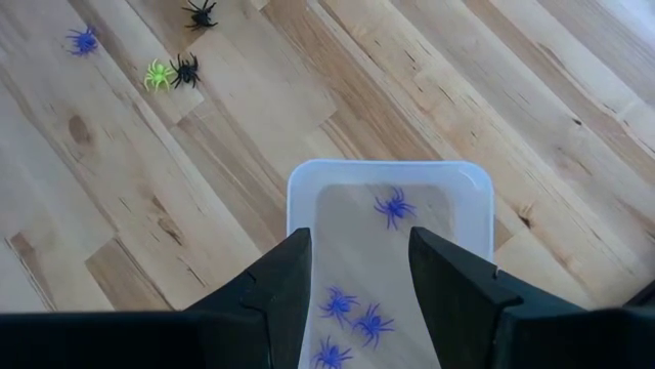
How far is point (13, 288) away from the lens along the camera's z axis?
0.972 ft

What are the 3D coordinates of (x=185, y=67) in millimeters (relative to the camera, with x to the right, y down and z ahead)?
(-136, -107, 301)

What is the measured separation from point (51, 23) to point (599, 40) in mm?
495

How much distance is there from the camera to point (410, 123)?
277 mm

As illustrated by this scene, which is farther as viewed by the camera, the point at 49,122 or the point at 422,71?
the point at 49,122

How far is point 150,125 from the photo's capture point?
0.980 ft

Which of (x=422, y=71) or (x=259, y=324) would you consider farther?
(x=422, y=71)

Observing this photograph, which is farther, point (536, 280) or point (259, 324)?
point (536, 280)

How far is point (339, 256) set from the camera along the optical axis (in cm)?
27.0

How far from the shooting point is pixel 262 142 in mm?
287

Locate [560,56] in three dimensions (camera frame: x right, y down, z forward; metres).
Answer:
(0.186, -0.105, 0.270)

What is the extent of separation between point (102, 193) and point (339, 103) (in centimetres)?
22.8

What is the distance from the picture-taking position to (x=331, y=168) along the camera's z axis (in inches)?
9.72

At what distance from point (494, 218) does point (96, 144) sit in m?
0.355

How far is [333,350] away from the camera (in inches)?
10.34

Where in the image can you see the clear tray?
[308,178]

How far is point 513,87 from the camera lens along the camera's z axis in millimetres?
271

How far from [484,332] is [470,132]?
0.770 ft
